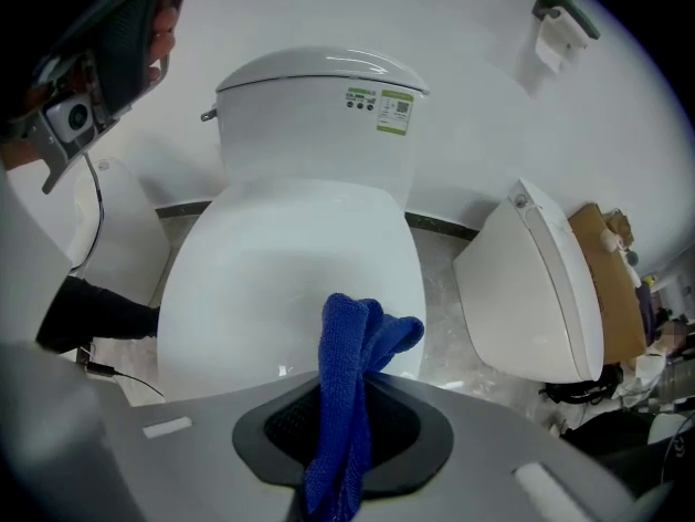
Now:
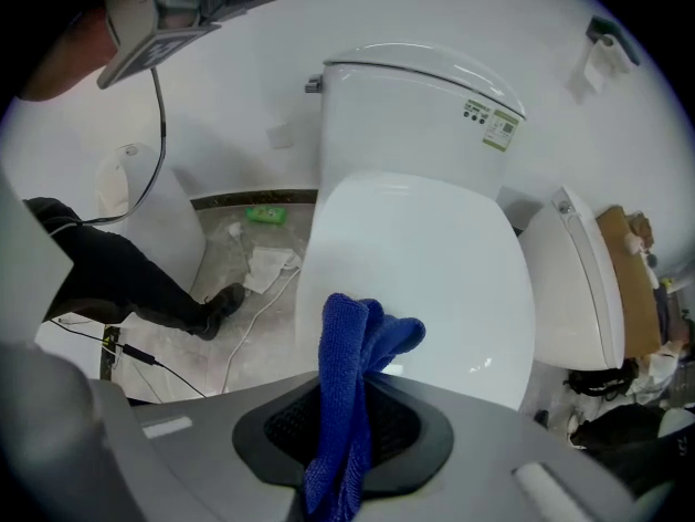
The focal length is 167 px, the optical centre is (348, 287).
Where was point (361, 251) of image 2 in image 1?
[212, 256]
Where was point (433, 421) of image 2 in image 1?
on the gripper
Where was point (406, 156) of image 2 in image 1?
[295, 160]
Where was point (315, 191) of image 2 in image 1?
hidden
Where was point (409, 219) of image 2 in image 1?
[262, 222]
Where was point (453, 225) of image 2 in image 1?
[311, 222]
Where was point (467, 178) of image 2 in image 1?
[367, 173]
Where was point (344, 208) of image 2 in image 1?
[211, 219]
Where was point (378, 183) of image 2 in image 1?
[247, 191]
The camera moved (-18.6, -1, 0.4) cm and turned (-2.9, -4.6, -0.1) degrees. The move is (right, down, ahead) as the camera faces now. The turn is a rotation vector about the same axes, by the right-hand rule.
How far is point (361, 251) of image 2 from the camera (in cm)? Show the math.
Match in image 1: (212, 256)
Lens distortion: too large to triangulate
Estimated depth ≈ 19.8 cm
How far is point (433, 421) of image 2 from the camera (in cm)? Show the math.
Match in image 1: it moves with the camera, so can't triangulate
Estimated depth ≈ 4.9 cm
